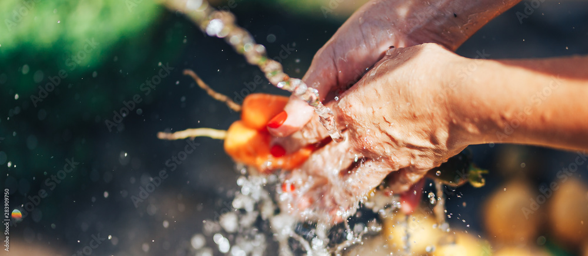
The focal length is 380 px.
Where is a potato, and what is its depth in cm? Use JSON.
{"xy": [511, 215], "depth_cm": 34.8}
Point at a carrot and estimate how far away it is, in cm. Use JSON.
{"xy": [248, 132], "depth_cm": 33.3}
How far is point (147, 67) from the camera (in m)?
0.400
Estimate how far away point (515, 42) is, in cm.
37.1
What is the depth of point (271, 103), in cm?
33.1
